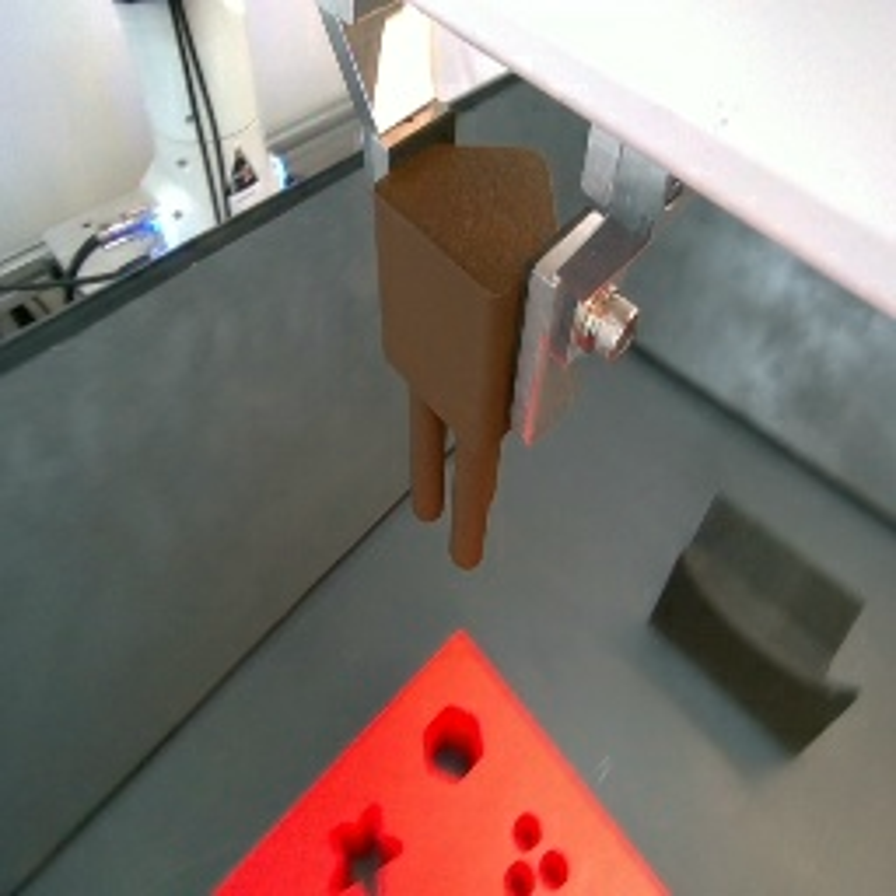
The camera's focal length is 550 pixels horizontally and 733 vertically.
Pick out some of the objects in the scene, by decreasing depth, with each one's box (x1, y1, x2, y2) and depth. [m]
black curved block: [651, 497, 861, 749], 0.443 m
red board with holes: [217, 634, 668, 896], 0.325 m

